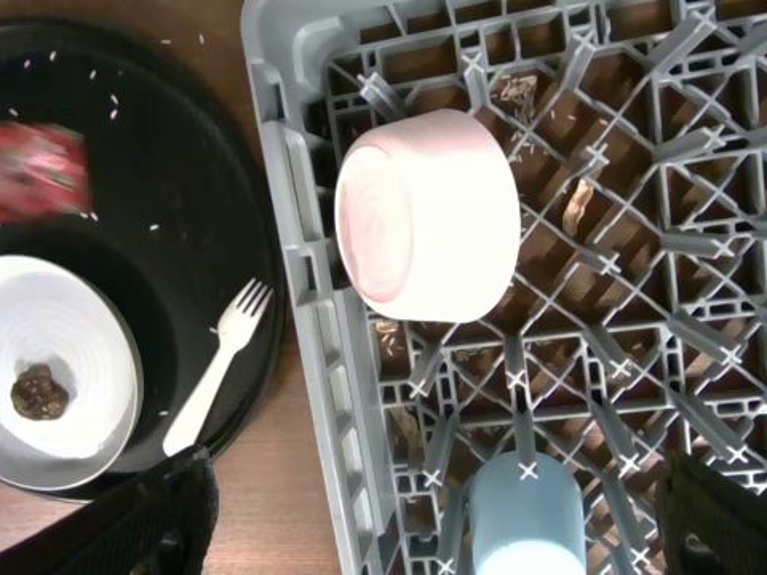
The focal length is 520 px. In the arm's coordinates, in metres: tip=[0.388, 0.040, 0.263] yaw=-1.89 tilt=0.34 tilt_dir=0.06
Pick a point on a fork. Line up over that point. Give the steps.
Fork: pixel (238, 320)
Going straight down, the gripper lands at: (475, 316)
Offset right in the picture ≈ -0.177 m
Offset up in the picture ≈ -0.023 m
Picture right, in the arm's axes = (cos(yaw), sin(yaw)) = (cos(-1.89), sin(-1.89)) = (-0.314, -0.949)
Picture up, in the arm's axes = (-sin(yaw), cos(yaw)) = (0.949, -0.314)
Move = offset right * picture right + offset up * picture up = -0.177 * (-0.314, -0.949) + (-0.023) * (0.949, -0.314) = (0.034, 0.175) m
Target = tip + move = (0.388, 0.040) + (0.034, 0.175) = (0.422, 0.215) m
Distance to move = sqrt(0.034^2 + 0.175^2) = 0.178 m
Lined up already (within 0.02 m)? 0.178 >= 0.02, so no
